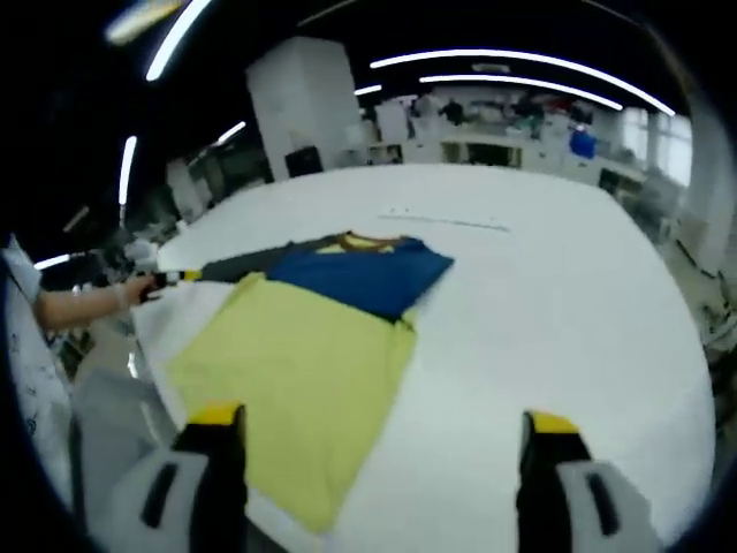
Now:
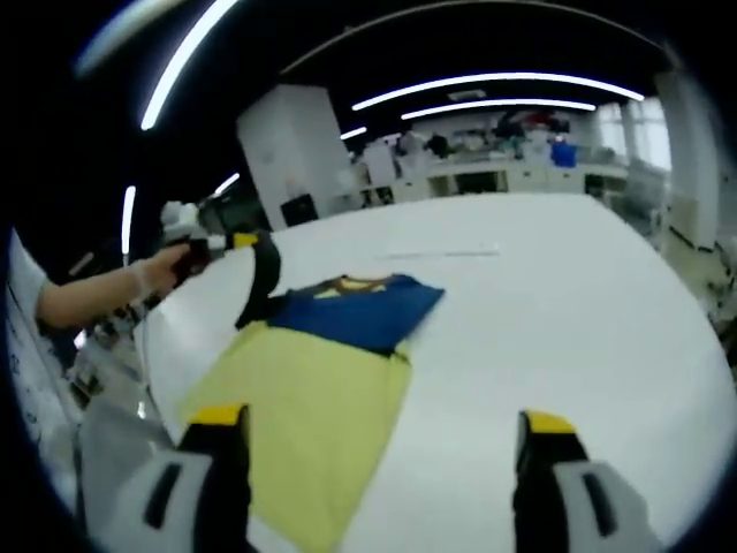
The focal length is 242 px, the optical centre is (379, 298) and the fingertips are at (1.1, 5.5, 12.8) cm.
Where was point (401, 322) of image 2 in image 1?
[408, 288]
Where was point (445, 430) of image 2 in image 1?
[446, 407]
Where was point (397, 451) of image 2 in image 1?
[399, 423]
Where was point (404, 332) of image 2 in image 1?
[411, 298]
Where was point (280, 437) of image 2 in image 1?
[275, 401]
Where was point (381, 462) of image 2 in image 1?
[382, 433]
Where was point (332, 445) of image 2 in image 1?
[330, 412]
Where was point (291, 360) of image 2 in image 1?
[290, 317]
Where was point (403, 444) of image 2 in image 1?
[405, 417]
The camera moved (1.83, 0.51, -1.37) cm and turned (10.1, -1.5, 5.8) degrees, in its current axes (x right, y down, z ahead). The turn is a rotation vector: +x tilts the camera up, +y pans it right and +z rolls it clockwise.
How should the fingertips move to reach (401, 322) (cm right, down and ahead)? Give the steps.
In image 1: (408, 288)
Lens distortion: small
Corrected for the turn = (408, 288) rotated by (-10.1, 1.5, -5.8) degrees = (416, 328)
Disparity in x = 416 - 401 = 15 px
Pixels from centre = 416 - 379 = 37 px
Depth = (focal length * move right - pixels from centre * move ahead) / disparity = (242 * 1.83 - 37 * (-1.37)) / 15 = (442.86 - (-50.69)) / 15 = 493.55 / 15 = 32.9 cm
Right of the camera = (x - centre x) * depth / focal length = (401 - 379) * 32.9 / 242 = 3.0 cm
Down from the camera = (y - centre y) * depth / focal length = (322 - 298) * 32.9 / 242 = 3.3 cm
From the fingertips = (right, down, depth) - fingertips = (3.0, 3.3, 32.9) - (1.1, 5.5, 12.8) = (1.9, -2.2, 20.1) cm
Between the fingers? no
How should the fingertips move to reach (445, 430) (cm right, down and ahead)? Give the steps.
In image 1: (446, 407)
Lens distortion: large, but it has little effect on this depth
Corrected for the turn = (446, 407) rotated by (-10.1, 1.5, -5.8) degrees = (474, 456)
Disparity in x = 474 - 445 = 29 px
Pixels from centre = 474 - 379 = 95 px
Depth = (focal length * move right - pixels from centre * move ahead) / disparity = (242 * 1.83 - 95 * (-1.37)) / 29 = (442.86 - (-130.15)) / 29 = 573.01 / 29 = 19.8 cm
Right of the camera: about 6.2 cm
Down from the camera: about 12.4 cm
From the fingertips = (right, down, depth) - fingertips = (6.2, 12.4, 19.8) - (1.1, 5.5, 12.8) = (5.1, 6.9, 7.0) cm
Between the fingers? no
